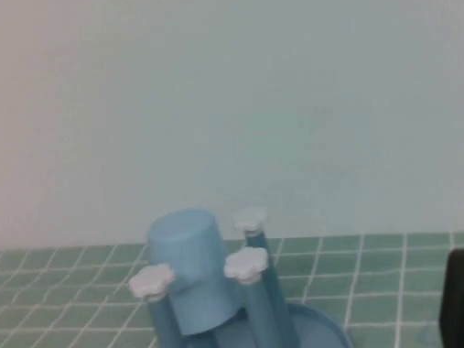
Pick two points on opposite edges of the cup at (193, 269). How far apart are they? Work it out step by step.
Actual span: about 8.4 cm
Edges: (172, 213), (215, 327)
Span in the image = sqrt((215 - 172)^2 + (327 - 213)^2) = 122 px
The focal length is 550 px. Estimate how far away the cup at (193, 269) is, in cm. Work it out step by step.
Distance = focal length * actual span / span in the image = 550 * 8.4 / 122 = 37.9 cm
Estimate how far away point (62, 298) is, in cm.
61.3
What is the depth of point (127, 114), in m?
0.588
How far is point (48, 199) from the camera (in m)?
0.670
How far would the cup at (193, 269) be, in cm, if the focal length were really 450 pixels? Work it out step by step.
Distance = focal length * actual span / span in the image = 450 * 8.4 / 122 = 31.0 cm
